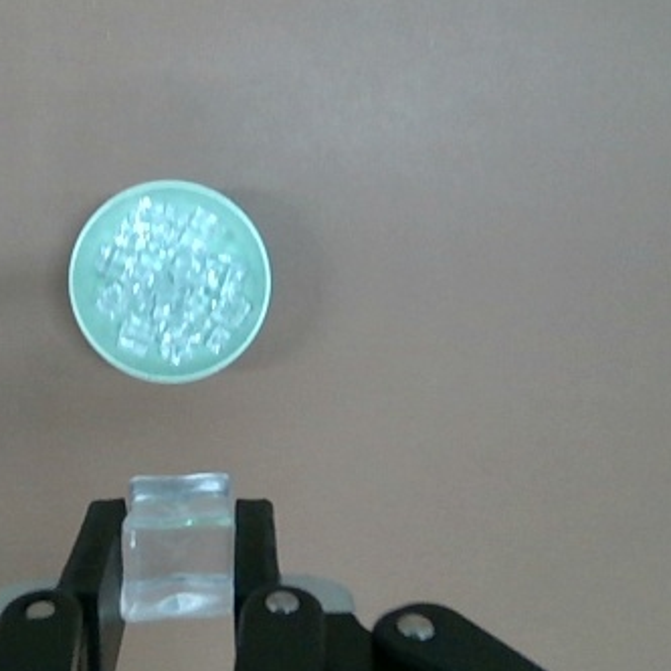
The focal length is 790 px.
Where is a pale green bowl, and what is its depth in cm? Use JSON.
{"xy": [241, 243], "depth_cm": 54.9}
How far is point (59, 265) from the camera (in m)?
0.57
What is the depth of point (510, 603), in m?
0.60
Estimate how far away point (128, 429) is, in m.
0.59
